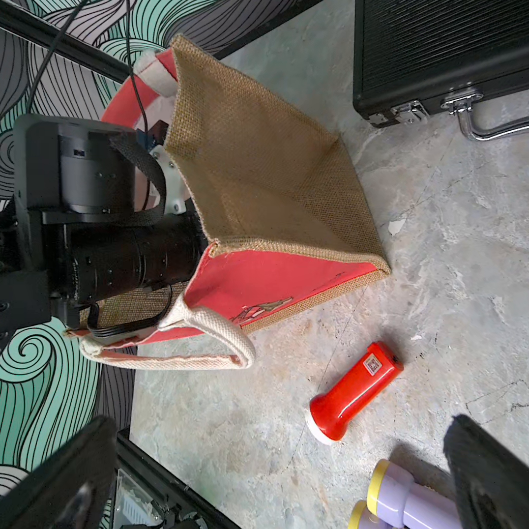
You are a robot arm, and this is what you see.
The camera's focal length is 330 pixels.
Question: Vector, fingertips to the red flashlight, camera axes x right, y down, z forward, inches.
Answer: [3.3, 3.5, 9.8]

